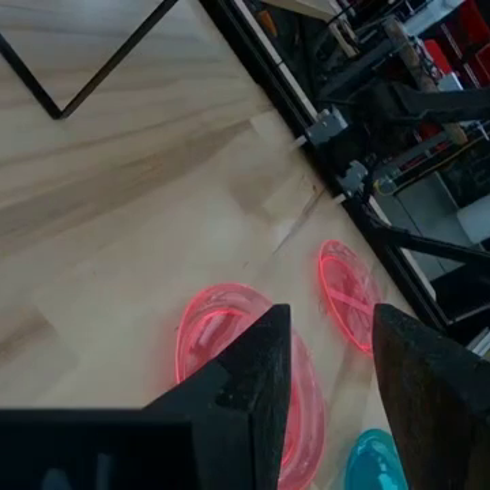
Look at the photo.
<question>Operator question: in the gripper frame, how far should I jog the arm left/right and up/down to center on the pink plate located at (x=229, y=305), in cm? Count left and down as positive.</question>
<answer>6.6, 11.0</answer>
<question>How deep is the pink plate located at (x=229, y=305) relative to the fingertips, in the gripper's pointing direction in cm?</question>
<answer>22.7</answer>
